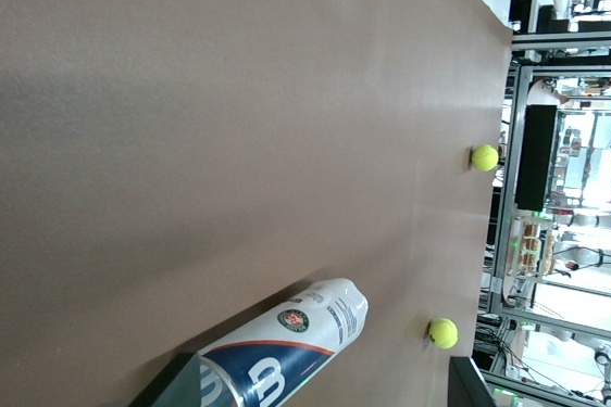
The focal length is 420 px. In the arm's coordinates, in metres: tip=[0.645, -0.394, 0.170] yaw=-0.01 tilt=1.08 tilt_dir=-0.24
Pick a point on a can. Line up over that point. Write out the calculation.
Can: at (254, 368)
Going straight down, the gripper lands at: (70, 290)
Error right in the picture: about 0.091 m
Error up in the picture: about -0.095 m
Picture right, in the arm's axes = (cos(yaw), sin(yaw)) = (cos(-0.01), sin(-0.01)) = (1.000, -0.010)
Picture up, in the arm's axes = (-sin(yaw), cos(yaw)) = (0.010, 1.000)
Move = error right * picture right + error up * picture up = 0.091 * (1.000, -0.010) + (-0.095) * (0.010, 1.000) = (0.090, -0.096) m
Target = tip + move = (0.645, -0.394) + (0.090, -0.096) = (0.735, -0.490) m
Length of the move = sqrt(0.090^2 + (-0.096)^2) = 0.132 m
Lined up before moving (within 0.02 m)? 0.132 >= 0.02, so no
